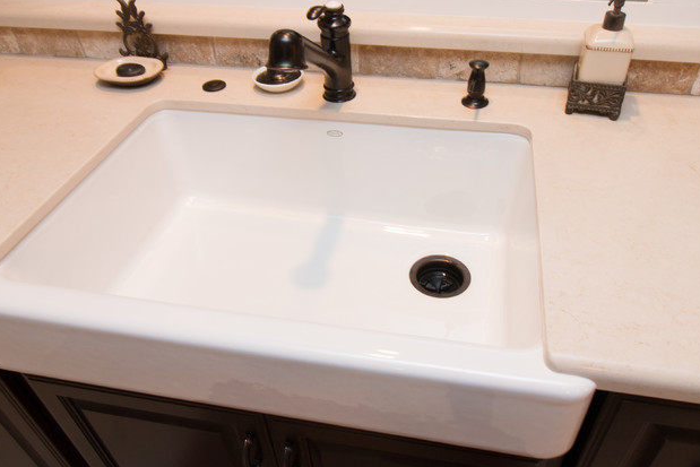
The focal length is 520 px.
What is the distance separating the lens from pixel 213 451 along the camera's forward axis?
2.77 feet

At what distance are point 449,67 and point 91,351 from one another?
790mm

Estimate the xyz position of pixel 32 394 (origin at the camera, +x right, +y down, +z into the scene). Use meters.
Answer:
(-0.52, 0.26, 0.89)

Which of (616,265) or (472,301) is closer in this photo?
(616,265)

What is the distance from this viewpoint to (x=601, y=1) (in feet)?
3.17

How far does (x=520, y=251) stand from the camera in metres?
0.79

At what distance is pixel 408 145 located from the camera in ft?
3.18

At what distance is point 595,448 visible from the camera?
63 centimetres

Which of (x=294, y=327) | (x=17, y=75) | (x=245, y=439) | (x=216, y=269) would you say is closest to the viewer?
(x=294, y=327)

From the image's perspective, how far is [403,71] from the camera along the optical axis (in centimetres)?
105

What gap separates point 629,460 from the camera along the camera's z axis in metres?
0.63

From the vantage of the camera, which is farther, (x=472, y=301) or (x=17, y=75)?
(x=17, y=75)

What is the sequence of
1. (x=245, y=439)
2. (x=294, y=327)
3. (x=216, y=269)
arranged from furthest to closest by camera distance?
(x=216, y=269), (x=245, y=439), (x=294, y=327)

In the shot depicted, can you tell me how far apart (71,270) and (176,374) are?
297 millimetres

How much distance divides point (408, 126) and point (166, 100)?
0.47 meters

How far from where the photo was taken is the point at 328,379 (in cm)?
57

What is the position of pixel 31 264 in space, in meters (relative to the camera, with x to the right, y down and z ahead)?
(-0.44, 0.04, 0.75)

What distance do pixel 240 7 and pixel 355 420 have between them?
0.89 m

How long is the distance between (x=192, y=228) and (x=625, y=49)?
2.74 feet

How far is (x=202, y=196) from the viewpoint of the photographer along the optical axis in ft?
3.59

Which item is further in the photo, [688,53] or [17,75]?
[17,75]

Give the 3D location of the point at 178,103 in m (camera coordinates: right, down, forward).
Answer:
(-0.33, -0.25, 1.02)

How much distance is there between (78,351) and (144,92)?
582mm
